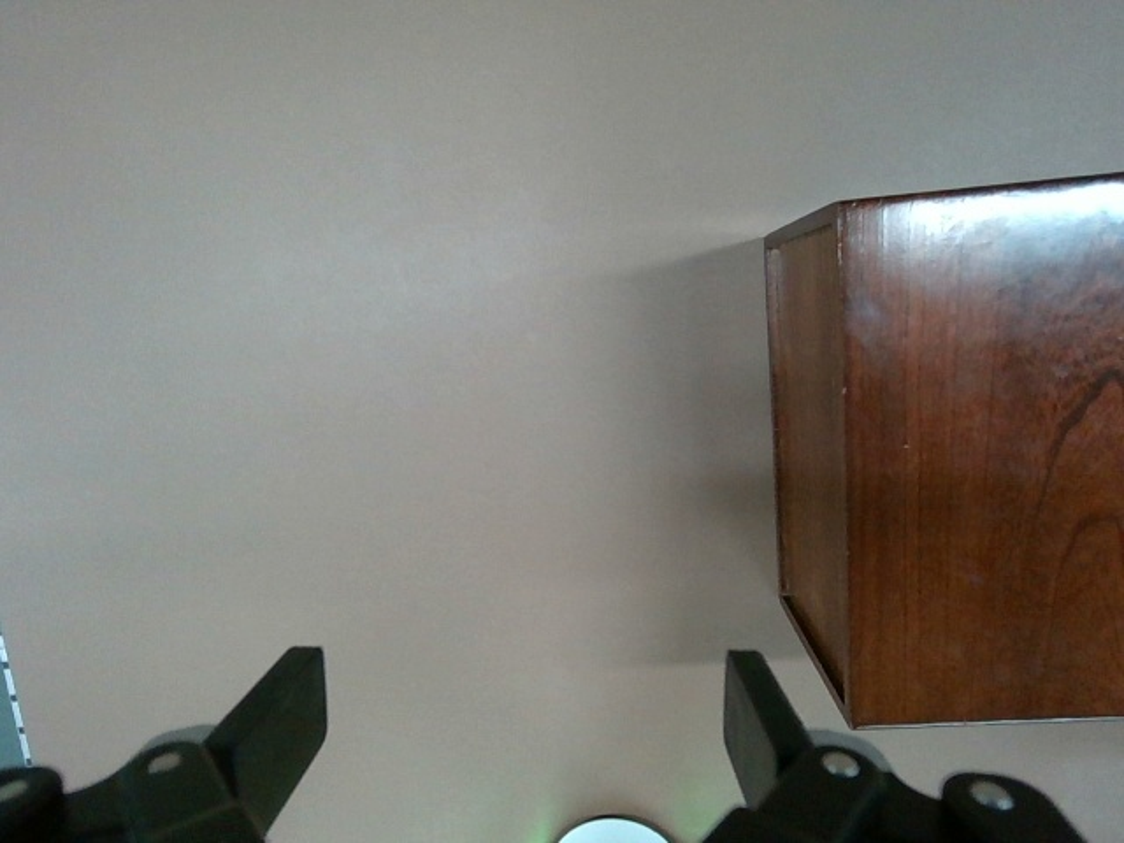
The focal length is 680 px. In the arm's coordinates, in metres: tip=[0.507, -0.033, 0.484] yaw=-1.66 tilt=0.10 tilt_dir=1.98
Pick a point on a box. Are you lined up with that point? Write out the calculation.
Box: pixel (958, 450)
Going straight down, the gripper lands at: (600, 426)
Gap right in the picture ≈ 0.229 m
Gap up in the picture ≈ 0.010 m (as if seen from straight overhead; perspective puts the point's pixel below the landing spot)
Picture right, in the arm's axes = (cos(yaw), sin(yaw)) = (cos(-1.66), sin(-1.66)) = (-0.089, -0.996)
Picture up, in the arm's axes = (-sin(yaw), cos(yaw)) = (0.996, -0.089)
Move = gap right × picture right + gap up × picture up = 0.229 × (-0.089, -0.996) + 0.010 × (0.996, -0.089) = (-0.010, -0.229) m
Goal = tip + move = (0.507, -0.033) + (-0.010, -0.229) = (0.497, -0.262) m
Distance to move = √((-0.010)² + (-0.229)²) = 0.229 m
Lined up (within 0.02 m)? 0.229 ≥ 0.02, so no
